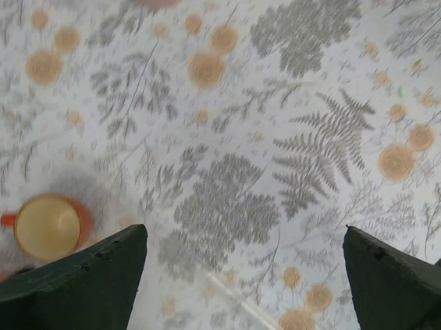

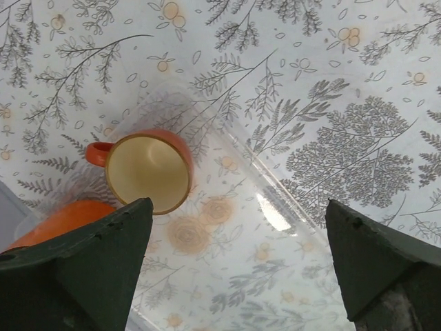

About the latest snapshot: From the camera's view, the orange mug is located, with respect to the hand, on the left.
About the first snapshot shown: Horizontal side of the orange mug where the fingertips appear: right
